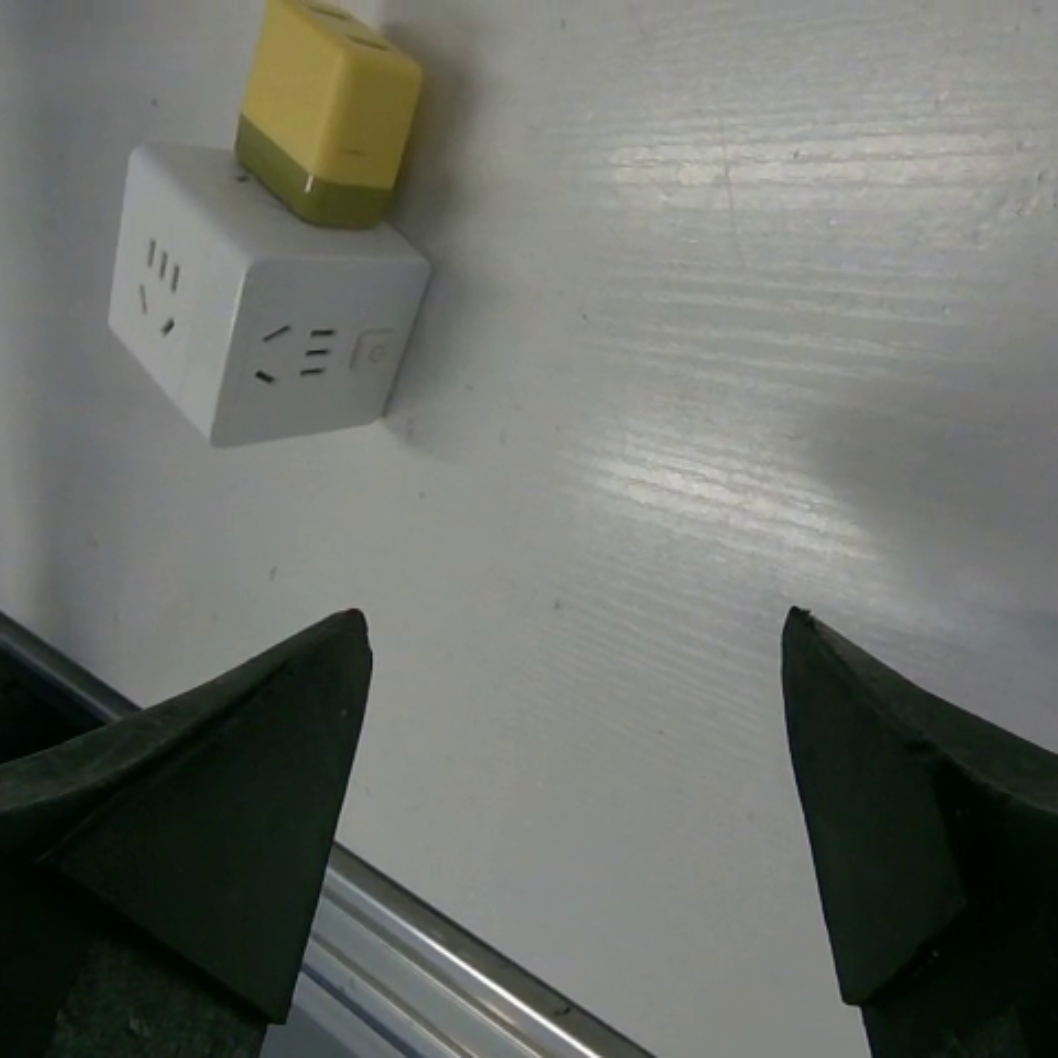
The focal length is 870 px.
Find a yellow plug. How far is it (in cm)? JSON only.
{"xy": [331, 93], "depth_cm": 20.9}
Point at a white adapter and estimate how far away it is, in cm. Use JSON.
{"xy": [267, 320], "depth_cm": 21.9}
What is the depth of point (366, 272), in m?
0.231
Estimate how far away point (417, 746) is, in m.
0.303
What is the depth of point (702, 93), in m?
0.187
